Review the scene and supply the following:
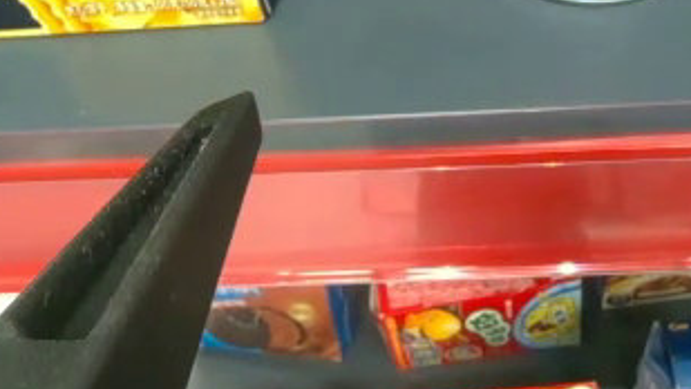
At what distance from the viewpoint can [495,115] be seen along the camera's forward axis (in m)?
0.208

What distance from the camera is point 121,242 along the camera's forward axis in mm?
102

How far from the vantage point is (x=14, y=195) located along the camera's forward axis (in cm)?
23.5

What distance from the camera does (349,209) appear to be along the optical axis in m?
0.219

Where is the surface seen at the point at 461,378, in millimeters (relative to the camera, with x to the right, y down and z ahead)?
(85, 133, 527)

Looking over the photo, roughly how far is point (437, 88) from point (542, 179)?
42mm

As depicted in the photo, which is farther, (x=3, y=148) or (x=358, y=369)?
(x=358, y=369)

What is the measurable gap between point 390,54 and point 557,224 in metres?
0.074

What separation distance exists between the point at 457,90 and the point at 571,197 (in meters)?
0.046

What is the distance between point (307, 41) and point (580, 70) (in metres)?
0.087

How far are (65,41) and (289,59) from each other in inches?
2.99

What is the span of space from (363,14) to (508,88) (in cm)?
5.8

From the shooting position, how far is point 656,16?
21.8cm

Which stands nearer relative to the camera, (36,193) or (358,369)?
(36,193)

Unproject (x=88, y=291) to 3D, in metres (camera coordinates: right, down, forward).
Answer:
(-0.030, 0.012, 0.096)

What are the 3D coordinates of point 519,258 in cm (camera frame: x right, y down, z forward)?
(5.3, 1.9, 21.6)

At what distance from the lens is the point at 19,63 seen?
0.252m

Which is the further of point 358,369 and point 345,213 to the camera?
point 358,369

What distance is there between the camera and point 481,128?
210mm

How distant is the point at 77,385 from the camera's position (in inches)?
3.23

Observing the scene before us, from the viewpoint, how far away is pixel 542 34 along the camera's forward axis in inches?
8.76
